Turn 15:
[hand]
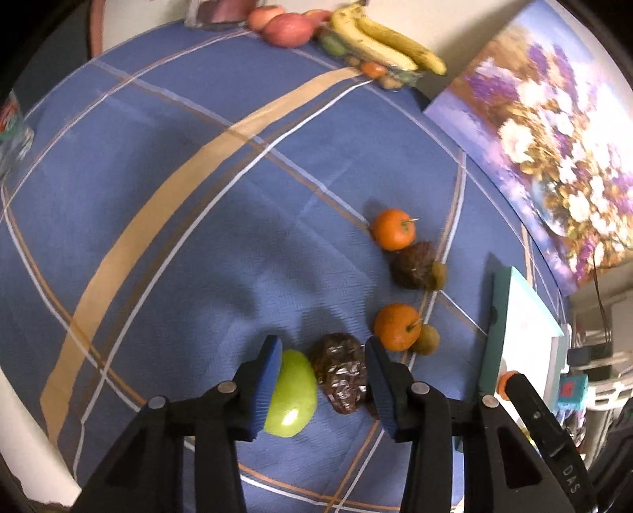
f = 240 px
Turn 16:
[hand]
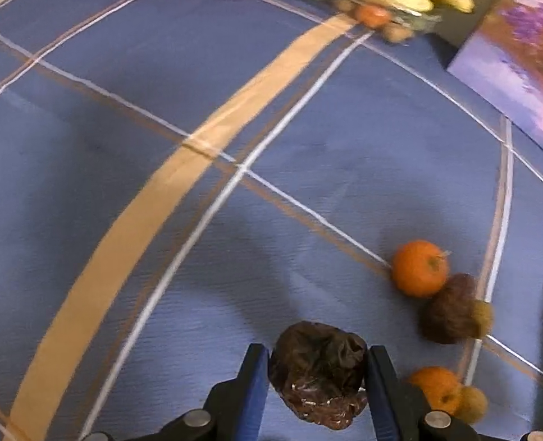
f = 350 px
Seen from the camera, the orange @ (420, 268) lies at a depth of 18.9 centimeters.
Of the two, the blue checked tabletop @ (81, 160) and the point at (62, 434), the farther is the blue checked tabletop @ (81, 160).
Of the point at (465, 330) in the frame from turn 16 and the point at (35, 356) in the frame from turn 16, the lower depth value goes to the point at (35, 356) in the frame from turn 16.
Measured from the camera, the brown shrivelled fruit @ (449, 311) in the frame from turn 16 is 17.9 centimeters away.
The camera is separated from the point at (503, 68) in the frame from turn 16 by 31.6 centimeters.
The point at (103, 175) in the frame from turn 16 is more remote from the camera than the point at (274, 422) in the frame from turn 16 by 4.6 centimeters.
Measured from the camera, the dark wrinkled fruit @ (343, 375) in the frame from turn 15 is 12.9 centimeters away.
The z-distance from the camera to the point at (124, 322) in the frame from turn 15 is 11.9 centimeters.
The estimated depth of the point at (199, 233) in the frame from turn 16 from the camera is 19.7 centimeters.
